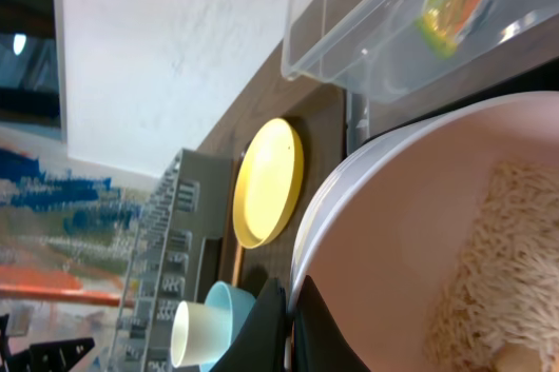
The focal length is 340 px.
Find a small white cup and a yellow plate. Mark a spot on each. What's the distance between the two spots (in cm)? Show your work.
Small white cup: pixel (203, 322), depth: about 41.1 cm
Yellow plate: pixel (270, 172), depth: about 50.1 cm
Gap across the image: about 20.0 cm
Depth gap = 50.1 - 41.1 = 9.0 cm
Total distance = sqrt(gap across the image^2 + depth gap^2) = sqrt(20.0^2 + 9.0^2) = 21.9 cm
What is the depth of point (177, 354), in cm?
42.7
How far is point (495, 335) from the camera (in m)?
0.130
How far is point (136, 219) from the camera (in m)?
1.178
